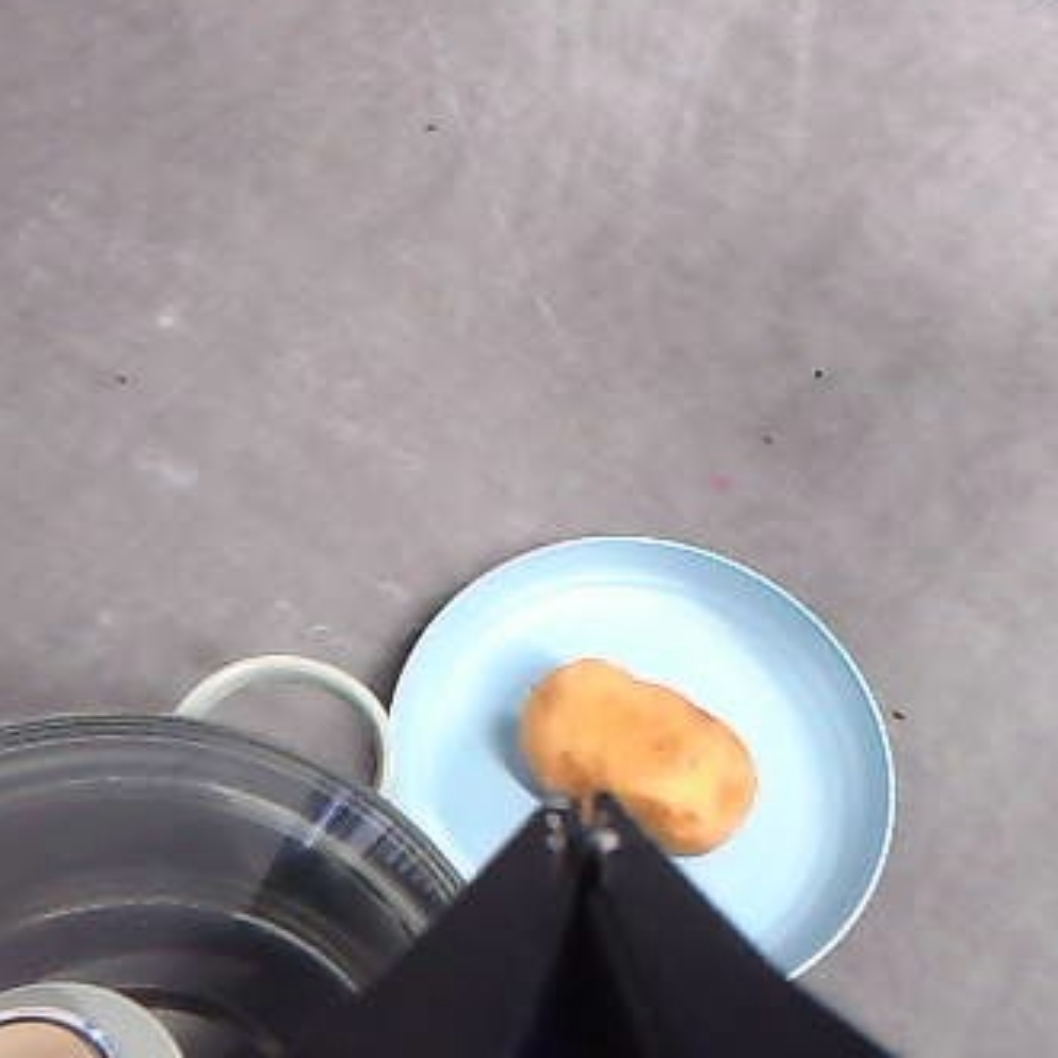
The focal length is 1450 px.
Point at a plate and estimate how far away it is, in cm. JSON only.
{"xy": [660, 608], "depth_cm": 62.5}
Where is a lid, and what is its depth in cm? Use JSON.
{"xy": [55, 922], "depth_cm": 43.8}
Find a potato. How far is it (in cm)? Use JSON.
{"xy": [602, 730], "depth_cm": 54.5}
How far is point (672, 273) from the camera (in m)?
0.737
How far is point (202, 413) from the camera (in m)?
0.651
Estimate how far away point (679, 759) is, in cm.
54.0
